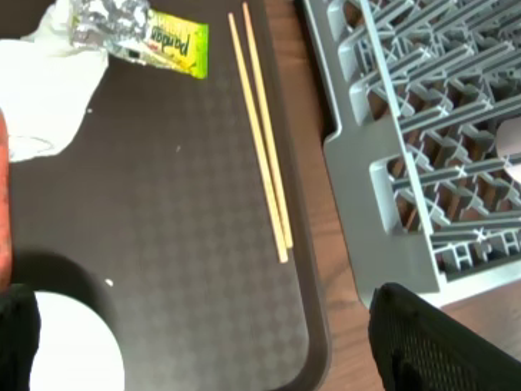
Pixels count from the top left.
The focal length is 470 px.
Q1. Would the NumPy slice img[:, img.shape[1] // 2:] include the part of the napkin @ column 47, row 93? Return JSON.
A1. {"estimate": "no"}

Q2. Sorting detections by x ascending, would the napkin @ column 47, row 93 come after or before an object sitting exactly at the image centre? Return JSON.
A2. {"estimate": "before"}

